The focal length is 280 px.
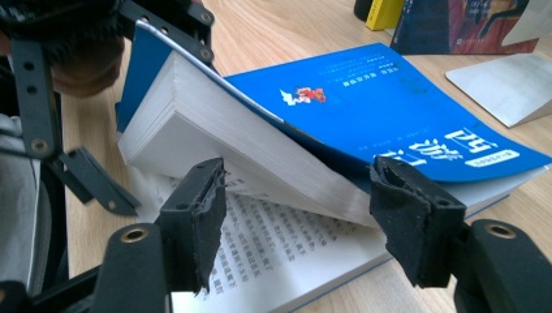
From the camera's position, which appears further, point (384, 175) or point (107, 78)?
point (107, 78)

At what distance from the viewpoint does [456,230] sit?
68mm

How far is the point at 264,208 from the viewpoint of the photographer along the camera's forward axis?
0.504ft

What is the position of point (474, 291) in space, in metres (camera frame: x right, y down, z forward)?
(0.044, 0.030, 0.063)

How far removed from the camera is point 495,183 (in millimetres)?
169

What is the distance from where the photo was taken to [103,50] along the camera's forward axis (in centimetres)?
16.3

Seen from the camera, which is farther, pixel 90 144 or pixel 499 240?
pixel 90 144

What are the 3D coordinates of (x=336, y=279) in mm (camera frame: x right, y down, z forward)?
(29, 59, 136)

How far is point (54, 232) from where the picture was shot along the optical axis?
0.215 meters

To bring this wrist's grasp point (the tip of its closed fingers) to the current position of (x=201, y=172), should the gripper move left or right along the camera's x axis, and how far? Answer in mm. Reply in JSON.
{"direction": "left", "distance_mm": 31}

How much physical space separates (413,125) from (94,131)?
0.241m

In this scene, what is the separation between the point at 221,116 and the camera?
0.118 m

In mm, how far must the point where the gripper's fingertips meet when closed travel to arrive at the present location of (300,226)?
46

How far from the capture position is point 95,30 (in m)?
0.140

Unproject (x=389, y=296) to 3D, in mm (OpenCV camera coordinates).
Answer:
(64, 79, 158)

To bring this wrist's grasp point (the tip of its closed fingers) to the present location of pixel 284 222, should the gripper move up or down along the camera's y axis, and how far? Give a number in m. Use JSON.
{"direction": "down", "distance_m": 0.028}

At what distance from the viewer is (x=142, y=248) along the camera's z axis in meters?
0.061

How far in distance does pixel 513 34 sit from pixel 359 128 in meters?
0.238

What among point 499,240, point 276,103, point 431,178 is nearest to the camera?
point 499,240

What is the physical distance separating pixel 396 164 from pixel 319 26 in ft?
0.990

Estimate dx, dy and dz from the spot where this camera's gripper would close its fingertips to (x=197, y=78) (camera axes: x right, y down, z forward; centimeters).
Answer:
(-4.1, -3.9, 0.4)

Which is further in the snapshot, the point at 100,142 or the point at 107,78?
the point at 100,142

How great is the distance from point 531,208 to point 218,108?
0.749 feet

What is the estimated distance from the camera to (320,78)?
229 millimetres

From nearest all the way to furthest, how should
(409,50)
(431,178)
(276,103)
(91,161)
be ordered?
(91,161) → (431,178) → (276,103) → (409,50)

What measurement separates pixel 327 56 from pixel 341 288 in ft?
0.612

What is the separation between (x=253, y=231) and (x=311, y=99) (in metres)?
0.112
